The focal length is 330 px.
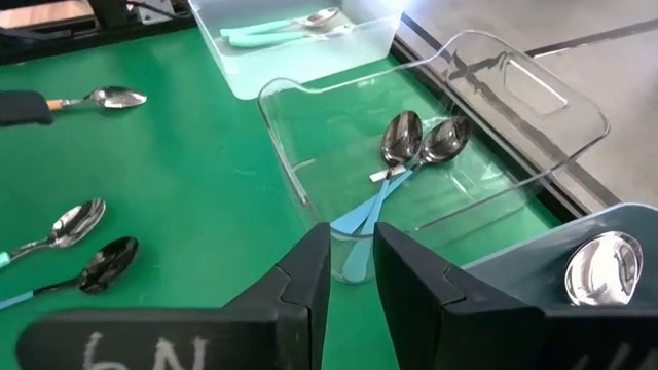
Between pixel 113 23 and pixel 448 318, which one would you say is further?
pixel 113 23

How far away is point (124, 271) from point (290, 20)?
44.4 centimetres

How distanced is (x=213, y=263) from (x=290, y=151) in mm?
148

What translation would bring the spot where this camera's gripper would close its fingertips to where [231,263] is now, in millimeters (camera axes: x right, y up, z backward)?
(-96, -53, -189)

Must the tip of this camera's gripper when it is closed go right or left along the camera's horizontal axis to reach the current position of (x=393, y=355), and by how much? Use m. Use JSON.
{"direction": "right", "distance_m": 0.040}

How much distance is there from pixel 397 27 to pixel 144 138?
1.161 feet

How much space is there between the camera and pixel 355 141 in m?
0.391

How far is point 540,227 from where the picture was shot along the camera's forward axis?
1.056ft

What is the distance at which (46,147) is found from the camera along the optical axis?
381mm

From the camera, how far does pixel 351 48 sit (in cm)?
44.7

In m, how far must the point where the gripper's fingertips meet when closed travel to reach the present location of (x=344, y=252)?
0.196

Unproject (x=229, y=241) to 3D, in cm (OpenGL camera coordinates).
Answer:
(-9.1, -5.4, -31.1)

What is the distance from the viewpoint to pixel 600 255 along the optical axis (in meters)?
0.239

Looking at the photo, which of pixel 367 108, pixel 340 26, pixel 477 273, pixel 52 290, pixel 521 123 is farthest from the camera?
pixel 340 26

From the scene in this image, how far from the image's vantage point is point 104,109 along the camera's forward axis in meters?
0.421

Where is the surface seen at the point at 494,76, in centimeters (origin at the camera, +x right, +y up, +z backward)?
(17.4, 11.2, -34.9)

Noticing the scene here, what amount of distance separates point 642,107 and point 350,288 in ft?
7.228

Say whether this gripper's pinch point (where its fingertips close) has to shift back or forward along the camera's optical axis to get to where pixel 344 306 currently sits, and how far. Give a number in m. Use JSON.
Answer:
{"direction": "forward", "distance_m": 0.167}

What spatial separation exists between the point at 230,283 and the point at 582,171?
1.687m

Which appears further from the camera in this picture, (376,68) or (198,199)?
(376,68)

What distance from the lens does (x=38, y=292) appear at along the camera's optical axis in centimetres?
27.6

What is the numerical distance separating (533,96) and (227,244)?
321 millimetres

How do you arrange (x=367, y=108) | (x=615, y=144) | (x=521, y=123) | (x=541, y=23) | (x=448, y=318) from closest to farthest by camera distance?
(x=448, y=318)
(x=521, y=123)
(x=367, y=108)
(x=615, y=144)
(x=541, y=23)

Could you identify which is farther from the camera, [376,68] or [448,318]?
[376,68]

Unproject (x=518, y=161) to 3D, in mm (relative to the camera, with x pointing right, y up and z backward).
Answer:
(204, 23, -356)

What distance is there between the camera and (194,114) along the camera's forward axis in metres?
0.416

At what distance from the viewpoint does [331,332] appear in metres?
0.264
